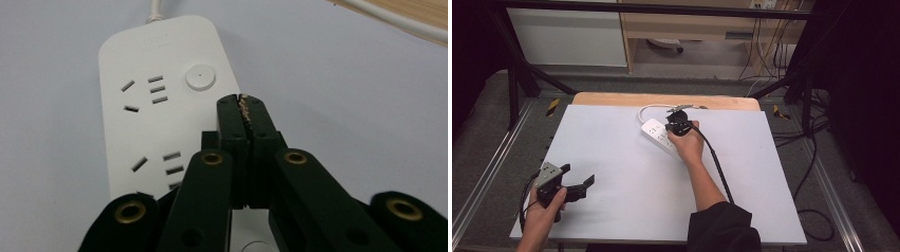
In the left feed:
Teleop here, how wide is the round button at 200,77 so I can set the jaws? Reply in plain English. Around 1.5 centimeters, I'd say.
